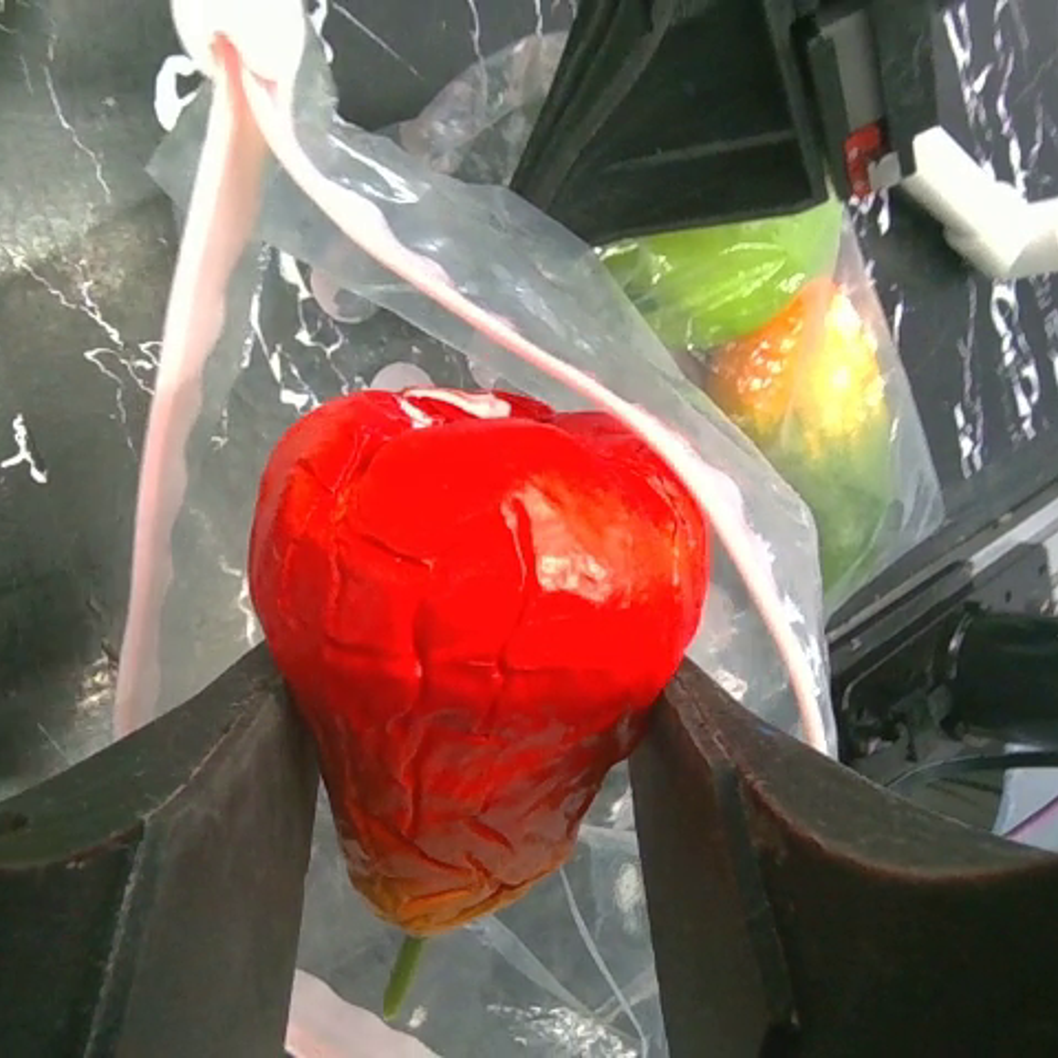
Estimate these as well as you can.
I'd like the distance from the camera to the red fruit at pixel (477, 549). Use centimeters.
10.5
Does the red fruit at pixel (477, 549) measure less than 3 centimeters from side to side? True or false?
false
